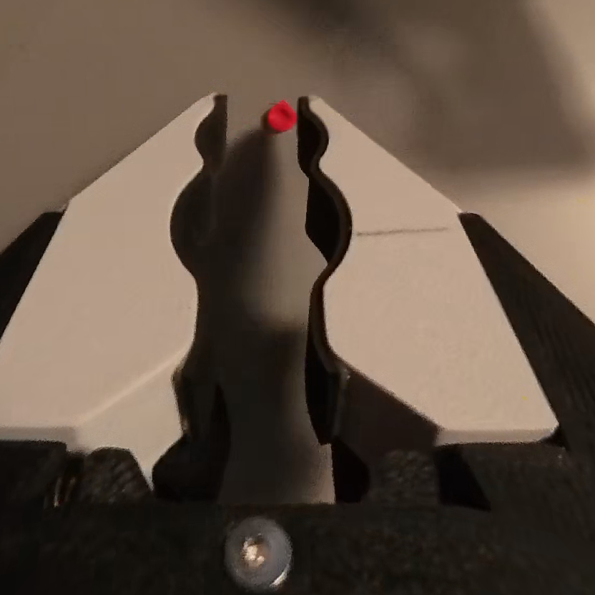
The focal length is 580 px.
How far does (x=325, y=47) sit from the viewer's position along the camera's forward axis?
6.30 inches

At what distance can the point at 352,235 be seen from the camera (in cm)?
9.2

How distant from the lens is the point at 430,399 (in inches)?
2.87

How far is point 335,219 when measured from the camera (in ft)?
0.32

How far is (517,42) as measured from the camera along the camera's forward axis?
15.8 cm

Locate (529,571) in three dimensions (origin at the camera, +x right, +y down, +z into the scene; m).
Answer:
(0.019, 0.021, 0.058)

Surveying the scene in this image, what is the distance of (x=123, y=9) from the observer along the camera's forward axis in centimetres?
16.2

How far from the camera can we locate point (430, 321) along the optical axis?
0.08 metres

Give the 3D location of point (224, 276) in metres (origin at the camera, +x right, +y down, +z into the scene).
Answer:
(-0.020, -0.008, 0.161)

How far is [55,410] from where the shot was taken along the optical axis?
0.07 meters

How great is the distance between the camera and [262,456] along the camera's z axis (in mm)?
160
